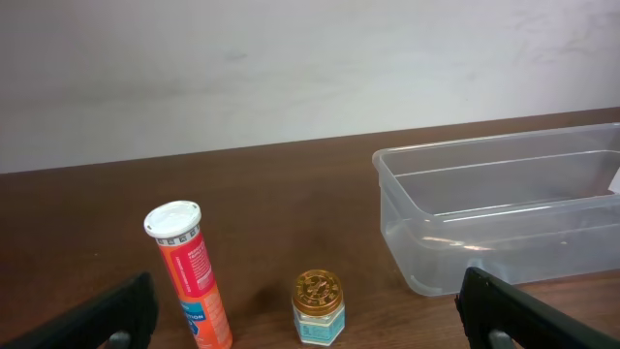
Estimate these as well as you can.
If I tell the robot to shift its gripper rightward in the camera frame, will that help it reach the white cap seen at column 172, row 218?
No.

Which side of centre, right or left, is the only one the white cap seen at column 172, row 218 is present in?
Left.

